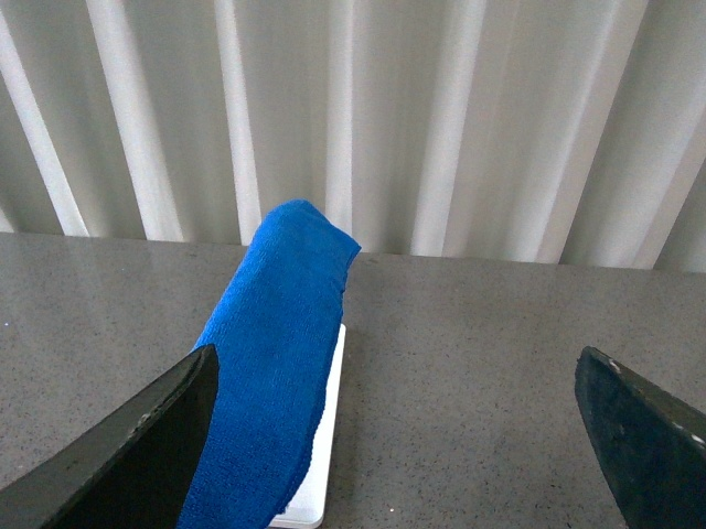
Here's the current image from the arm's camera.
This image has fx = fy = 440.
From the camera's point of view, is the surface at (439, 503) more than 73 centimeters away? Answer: no
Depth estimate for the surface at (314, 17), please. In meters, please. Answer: Estimated at 0.552 meters.
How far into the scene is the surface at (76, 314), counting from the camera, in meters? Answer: Its depth is about 0.556 meters.
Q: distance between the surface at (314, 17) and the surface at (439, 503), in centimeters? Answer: I get 56.0 centimeters.
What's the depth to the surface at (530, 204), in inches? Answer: 26.6 inches, roughly.
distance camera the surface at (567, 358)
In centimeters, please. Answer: It's about 52.1 centimeters away.
